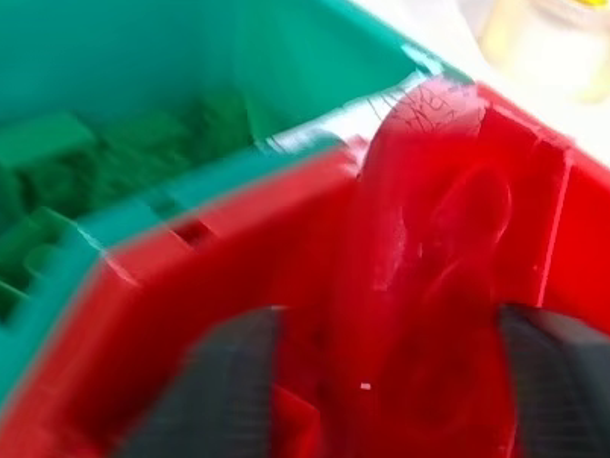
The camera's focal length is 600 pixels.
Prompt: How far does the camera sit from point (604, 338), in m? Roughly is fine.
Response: 0.07 metres

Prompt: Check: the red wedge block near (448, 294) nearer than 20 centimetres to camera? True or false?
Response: True

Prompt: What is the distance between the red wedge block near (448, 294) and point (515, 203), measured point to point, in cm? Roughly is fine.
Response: 2 centimetres

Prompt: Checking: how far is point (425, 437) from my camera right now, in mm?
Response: 99 millimetres

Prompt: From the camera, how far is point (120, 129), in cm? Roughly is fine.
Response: 25 centimetres

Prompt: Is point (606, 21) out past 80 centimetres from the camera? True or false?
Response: False

